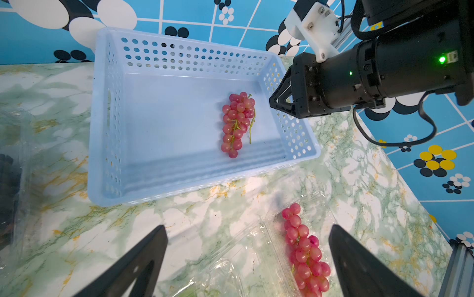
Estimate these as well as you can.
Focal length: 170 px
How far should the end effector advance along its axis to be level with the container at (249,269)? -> About 8.6 centimeters, forward only.
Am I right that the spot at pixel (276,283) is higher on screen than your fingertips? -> No.
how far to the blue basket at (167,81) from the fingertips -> roughly 34.7 centimeters
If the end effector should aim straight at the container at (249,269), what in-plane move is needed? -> Shift it 0.7 centimeters right and 20.4 centimeters down.
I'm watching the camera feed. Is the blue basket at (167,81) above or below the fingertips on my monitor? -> The blue basket at (167,81) appears above the fingertips in the shot.
